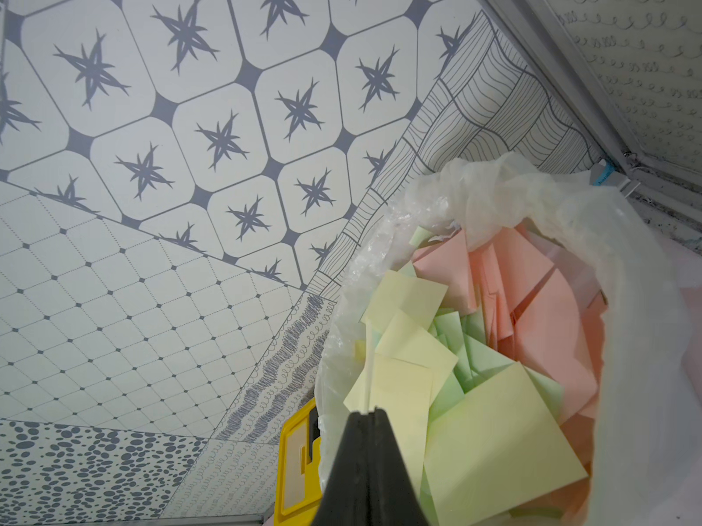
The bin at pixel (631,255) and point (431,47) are 28.7 centimeters apart.
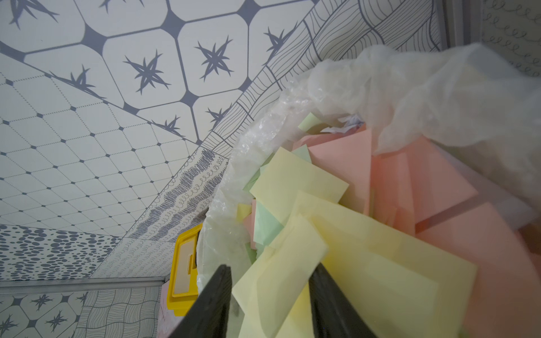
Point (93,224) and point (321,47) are 62.4 centimeters apart.
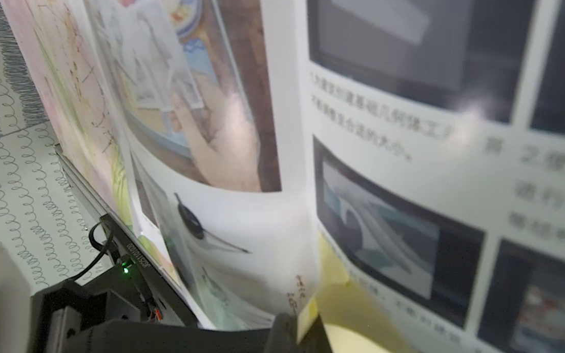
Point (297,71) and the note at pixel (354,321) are 7.1 centimeters apart.
